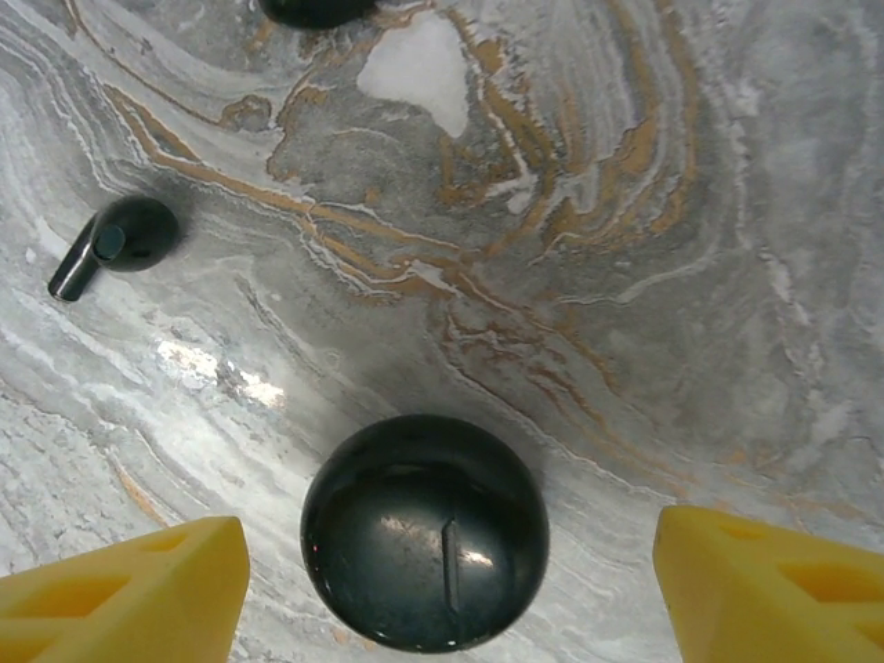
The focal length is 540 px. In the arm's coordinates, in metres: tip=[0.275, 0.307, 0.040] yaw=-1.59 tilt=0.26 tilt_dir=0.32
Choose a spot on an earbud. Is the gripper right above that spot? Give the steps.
Earbud: pixel (130, 235)
Where the gripper would land: (451, 524)
Error right in the picture: about -0.057 m
Error up in the picture: about 0.052 m
Picture right, in the arm's axes = (cos(yaw), sin(yaw)) = (cos(-1.59), sin(-1.59)) = (-0.019, -1.000)
Picture up, in the arm's axes = (-sin(yaw), cos(yaw)) = (1.000, -0.019)
Move = error right * picture right + error up * picture up = -0.057 * (-0.019, -1.000) + 0.052 * (1.000, -0.019) = (0.053, 0.056) m
Target = tip + move = (0.275, 0.307) + (0.053, 0.056) = (0.328, 0.363) m
Distance to move = sqrt(0.053^2 + 0.056^2) = 0.077 m
Lined up (within 0.02 m)? 0.077 >= 0.02, so no
